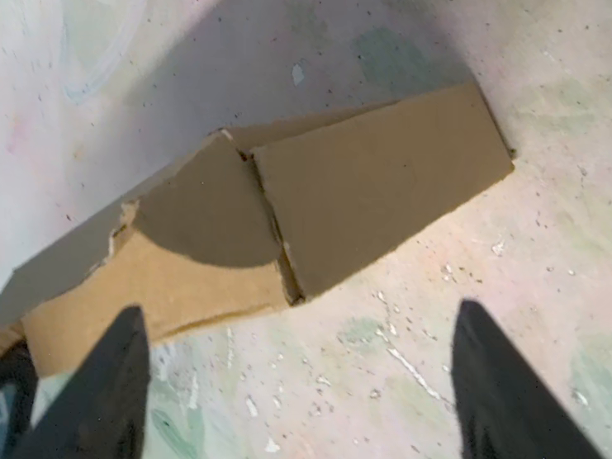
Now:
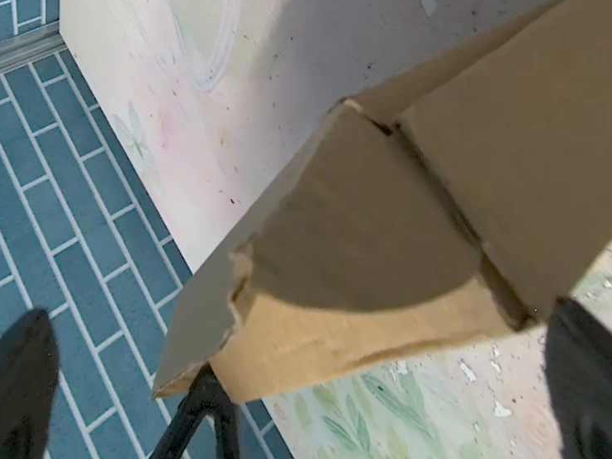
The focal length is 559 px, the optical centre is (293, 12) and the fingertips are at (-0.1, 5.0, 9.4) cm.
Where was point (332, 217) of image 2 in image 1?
[194, 200]
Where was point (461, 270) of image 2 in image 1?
[267, 256]
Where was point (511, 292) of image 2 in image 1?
[293, 279]
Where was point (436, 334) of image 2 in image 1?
[238, 307]
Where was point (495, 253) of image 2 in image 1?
[290, 252]
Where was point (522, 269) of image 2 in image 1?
[302, 266]
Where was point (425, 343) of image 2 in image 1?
[229, 314]
